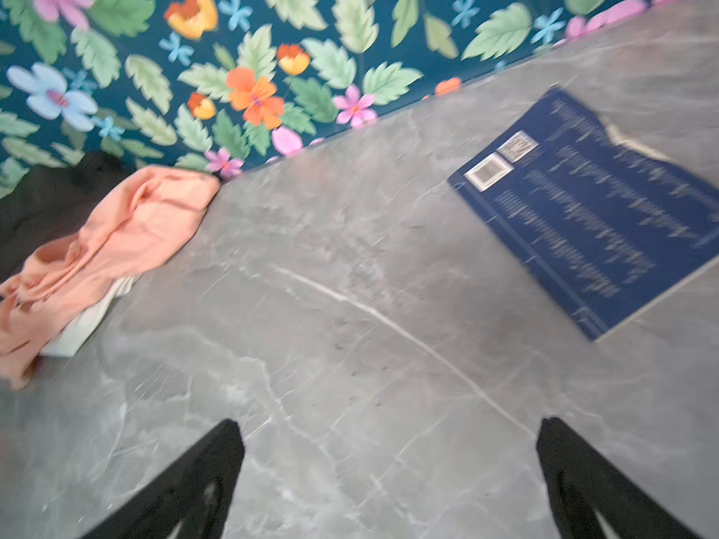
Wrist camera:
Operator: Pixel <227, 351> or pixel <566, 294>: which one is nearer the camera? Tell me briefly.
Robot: The nearer one is pixel <566, 294>.
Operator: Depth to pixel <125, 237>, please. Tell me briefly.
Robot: Depth: 46.9 cm.
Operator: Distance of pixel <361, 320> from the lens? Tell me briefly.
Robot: Looks like 28.6 cm.
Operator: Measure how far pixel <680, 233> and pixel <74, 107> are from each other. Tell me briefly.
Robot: The distance is about 67.5 cm.
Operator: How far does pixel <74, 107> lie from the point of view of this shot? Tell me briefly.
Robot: Maybe 43.7 cm.
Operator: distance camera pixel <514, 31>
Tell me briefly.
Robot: That's 31.9 cm.
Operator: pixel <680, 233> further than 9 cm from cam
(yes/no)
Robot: Yes.
